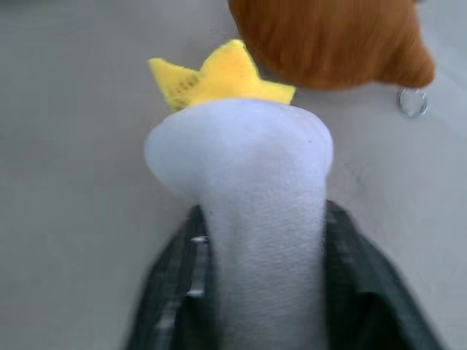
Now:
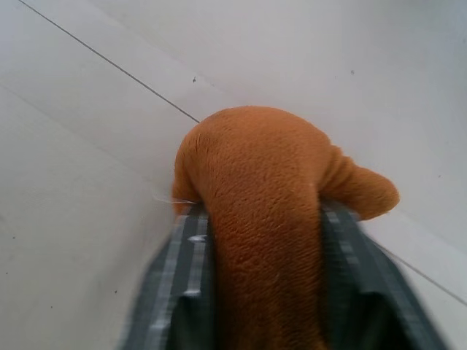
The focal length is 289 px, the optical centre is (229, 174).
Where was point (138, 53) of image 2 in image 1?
out of view
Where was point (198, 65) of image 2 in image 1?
out of view
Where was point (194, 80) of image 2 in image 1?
out of view
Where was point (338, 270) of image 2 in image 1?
on the gripper
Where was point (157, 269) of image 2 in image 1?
on the gripper
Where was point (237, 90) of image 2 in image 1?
out of view
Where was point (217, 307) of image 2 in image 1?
on the gripper
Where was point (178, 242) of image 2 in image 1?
on the gripper
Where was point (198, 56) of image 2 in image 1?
out of view
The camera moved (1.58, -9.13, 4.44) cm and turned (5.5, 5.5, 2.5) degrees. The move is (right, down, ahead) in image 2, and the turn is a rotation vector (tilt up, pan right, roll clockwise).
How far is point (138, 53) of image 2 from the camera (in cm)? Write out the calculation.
Match in image 1: out of view, so can't triangulate
Estimated depth ≈ 14.1 cm
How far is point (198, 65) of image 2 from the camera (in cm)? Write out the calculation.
Match in image 1: out of view, so can't triangulate
Estimated depth ≈ 14.8 cm
